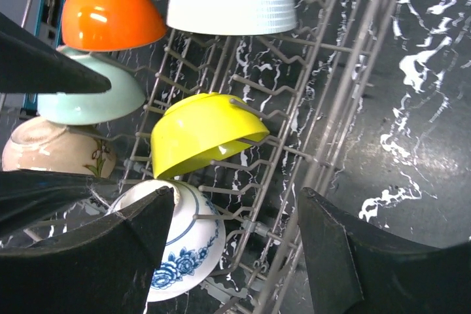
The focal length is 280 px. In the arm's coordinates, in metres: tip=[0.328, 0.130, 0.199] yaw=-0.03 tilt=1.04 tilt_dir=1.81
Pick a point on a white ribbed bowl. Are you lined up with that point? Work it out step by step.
White ribbed bowl: at (229, 17)
Going straight down, the gripper lands at: (308, 191)
Offset right in the image ≈ -0.020 m
Offset up in the image ≈ 0.124 m
Image right, in the arm's axes = (cos(yaw), sin(yaw)) = (cos(-0.03), sin(-0.03)) = (1.000, -0.030)
Image up, in the arm's axes = (-sin(yaw), cos(yaw)) = (0.030, 1.000)
Move = offset right × image right + offset up × image up = -0.020 × (1.000, -0.030) + 0.124 × (0.030, 1.000) = (-0.016, 0.125) m
Goal = tip + move = (0.328, 0.130) + (-0.016, 0.125) = (0.312, 0.255) m
Length of the move = √((-0.016)² + 0.125²) = 0.126 m
Lined up (within 0.02 m)? 0.126 ≥ 0.02, so no
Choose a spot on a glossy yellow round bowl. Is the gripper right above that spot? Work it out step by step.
Glossy yellow round bowl: at (196, 132)
Going straight down, the gripper lands at: (308, 191)
Offset right in the image ≈ -0.054 m
Offset up in the image ≈ 0.046 m
Image right, in the arm's axes = (cos(yaw), sin(yaw)) = (cos(-0.03), sin(-0.03)) = (1.000, -0.030)
Image up, in the arm's axes = (-sin(yaw), cos(yaw)) = (0.030, 1.000)
Move = offset right × image right + offset up × image up = -0.054 × (1.000, -0.030) + 0.046 × (0.030, 1.000) = (-0.053, 0.048) m
Goal = tip + move = (0.328, 0.130) + (-0.053, 0.048) = (0.275, 0.178) m
Length of the move = √((-0.053)² + 0.048²) = 0.072 m
Lined up (within 0.02 m)? 0.072 ≥ 0.02, so no
